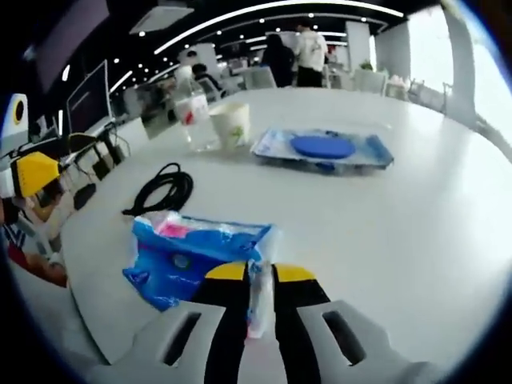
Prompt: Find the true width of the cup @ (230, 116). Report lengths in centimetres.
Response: ~5.7 centimetres

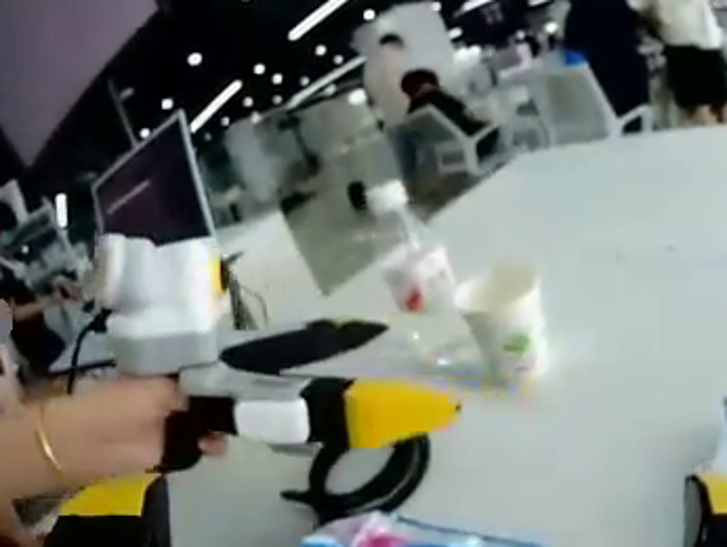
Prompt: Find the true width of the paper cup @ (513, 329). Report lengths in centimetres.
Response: ~5.6 centimetres

